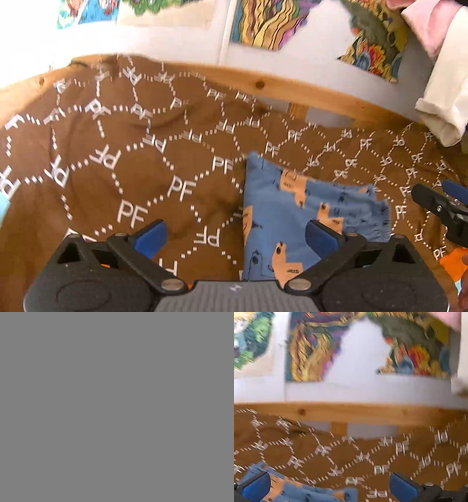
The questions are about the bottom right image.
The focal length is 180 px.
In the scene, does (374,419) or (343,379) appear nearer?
(374,419)

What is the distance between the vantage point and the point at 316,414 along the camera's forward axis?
0.52m

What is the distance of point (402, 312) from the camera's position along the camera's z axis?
522 mm

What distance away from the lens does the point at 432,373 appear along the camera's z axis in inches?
21.11

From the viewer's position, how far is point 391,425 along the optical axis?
19.43 inches

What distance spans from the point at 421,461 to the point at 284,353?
52.2 cm

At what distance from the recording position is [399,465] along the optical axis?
38.1cm

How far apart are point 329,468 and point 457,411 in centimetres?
38.4

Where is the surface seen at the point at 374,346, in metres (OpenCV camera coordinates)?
(0.074, -0.188, 0.548)

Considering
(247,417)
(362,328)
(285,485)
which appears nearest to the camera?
(285,485)

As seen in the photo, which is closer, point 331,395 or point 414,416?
point 414,416

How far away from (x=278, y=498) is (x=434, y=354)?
22.43 inches

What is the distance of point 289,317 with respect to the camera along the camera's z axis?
0.56m

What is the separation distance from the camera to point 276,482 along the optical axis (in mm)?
282

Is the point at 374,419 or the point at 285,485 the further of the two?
the point at 374,419

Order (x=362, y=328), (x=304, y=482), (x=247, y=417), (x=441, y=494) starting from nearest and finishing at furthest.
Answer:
(x=441, y=494) → (x=304, y=482) → (x=247, y=417) → (x=362, y=328)

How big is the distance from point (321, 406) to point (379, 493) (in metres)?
0.31

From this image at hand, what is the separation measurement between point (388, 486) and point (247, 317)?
743mm

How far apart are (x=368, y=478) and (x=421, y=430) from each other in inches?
6.84

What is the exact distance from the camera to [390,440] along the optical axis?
46.5 centimetres

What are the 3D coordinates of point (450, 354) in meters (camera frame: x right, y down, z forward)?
(0.327, -0.179, 0.522)

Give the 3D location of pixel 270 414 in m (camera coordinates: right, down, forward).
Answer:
(-0.245, 0.017, 0.520)

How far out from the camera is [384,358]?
0.55 metres
